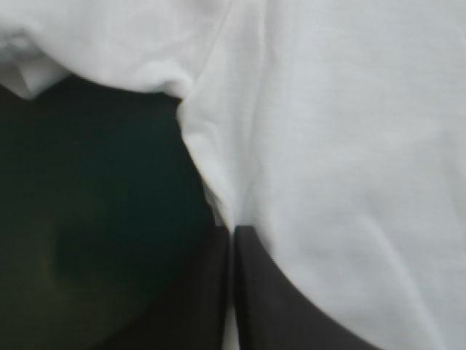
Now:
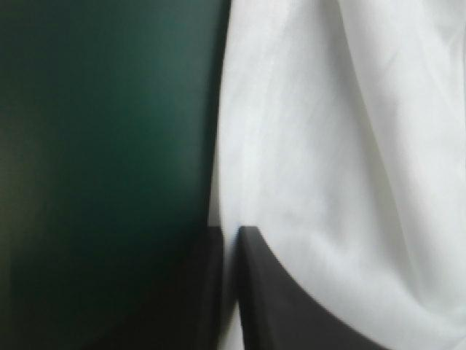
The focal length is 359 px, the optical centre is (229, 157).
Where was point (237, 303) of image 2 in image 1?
on the gripper
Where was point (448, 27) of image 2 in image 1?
[314, 280]
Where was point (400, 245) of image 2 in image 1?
out of view
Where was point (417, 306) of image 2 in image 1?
out of view
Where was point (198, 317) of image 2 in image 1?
on the gripper
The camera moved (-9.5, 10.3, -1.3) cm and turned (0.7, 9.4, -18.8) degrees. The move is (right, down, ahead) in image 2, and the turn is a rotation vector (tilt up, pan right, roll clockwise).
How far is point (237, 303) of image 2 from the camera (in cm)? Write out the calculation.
Match in image 1: it moves with the camera, so can't triangulate
Estimated depth ≈ 11.8 cm
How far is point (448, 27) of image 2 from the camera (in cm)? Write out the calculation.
Match in image 1: (314, 280)
Lens distortion: small
Corrected for the turn = (314, 280) rotated by (-0.7, -9.4, 18.8) degrees = (211, 294)
Parallax in y = 294 − 27 = 267 px
Pixels from centre = 294 − 157 = 137 px
Depth = (focal length × move down − pixels from centre × move ahead) ÷ parallax = (359 × 10.3 − 137 × (-1.3)) ÷ 267 = (3697.7 − (-178.1)) ÷ 267 = 3875.8 ÷ 267 = 14.5 cm
